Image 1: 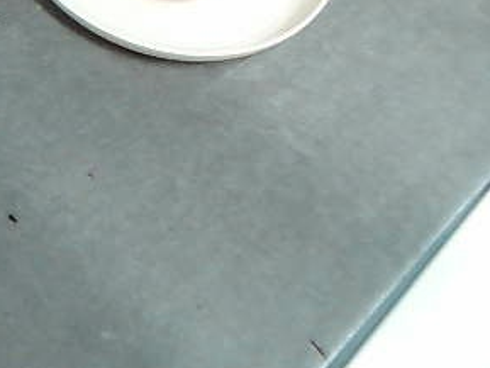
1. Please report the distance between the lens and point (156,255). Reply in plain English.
Somewhere near 38.0 centimetres.
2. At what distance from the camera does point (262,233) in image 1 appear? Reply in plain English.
39.9 centimetres, roughly.
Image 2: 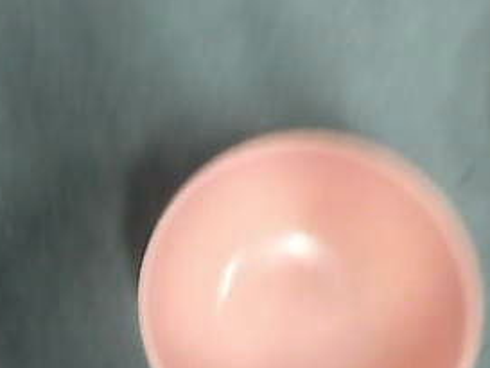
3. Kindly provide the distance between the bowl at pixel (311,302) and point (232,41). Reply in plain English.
Close to 12.6 centimetres.
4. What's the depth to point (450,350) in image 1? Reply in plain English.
Maybe 39.8 centimetres.
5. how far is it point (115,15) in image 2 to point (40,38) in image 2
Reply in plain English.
I get 3.4 centimetres.
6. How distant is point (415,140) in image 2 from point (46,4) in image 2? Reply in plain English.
They're about 17.7 centimetres apart.
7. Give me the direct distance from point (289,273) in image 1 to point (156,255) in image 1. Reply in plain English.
~6.7 centimetres
